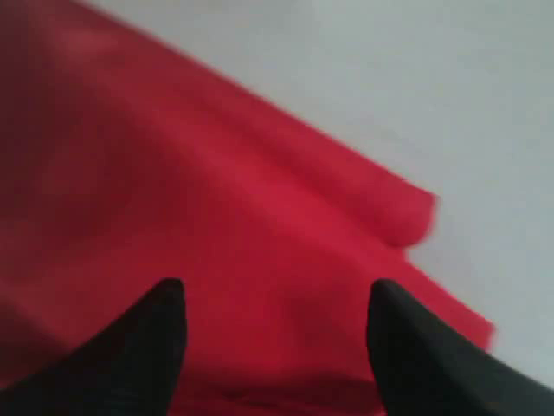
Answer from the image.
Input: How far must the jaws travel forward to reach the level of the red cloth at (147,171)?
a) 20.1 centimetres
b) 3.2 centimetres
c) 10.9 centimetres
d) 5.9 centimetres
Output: c
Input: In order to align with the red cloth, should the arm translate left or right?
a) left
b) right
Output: a
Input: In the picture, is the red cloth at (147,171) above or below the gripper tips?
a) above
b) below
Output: a
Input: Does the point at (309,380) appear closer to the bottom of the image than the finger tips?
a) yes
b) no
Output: a
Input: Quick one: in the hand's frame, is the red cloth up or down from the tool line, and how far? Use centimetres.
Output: Up: 0.7 centimetres
